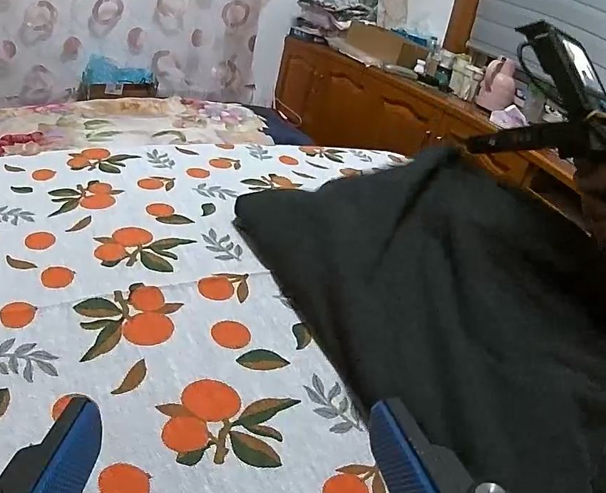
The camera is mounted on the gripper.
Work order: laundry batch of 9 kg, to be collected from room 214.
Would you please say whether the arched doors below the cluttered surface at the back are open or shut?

They are shut.

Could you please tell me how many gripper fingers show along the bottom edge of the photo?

There are two gripper fingers along the bottom edge.

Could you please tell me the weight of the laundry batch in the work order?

9 kg

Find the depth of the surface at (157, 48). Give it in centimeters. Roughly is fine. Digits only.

182

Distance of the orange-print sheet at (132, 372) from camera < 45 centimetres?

Yes.

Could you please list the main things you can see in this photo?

I can see a bed with an orange-print sheet, a dark cloth, a floral blanket, a patterned curtain, and a wooden cabinet with a pink jug, bottles and a cardboard box on top.

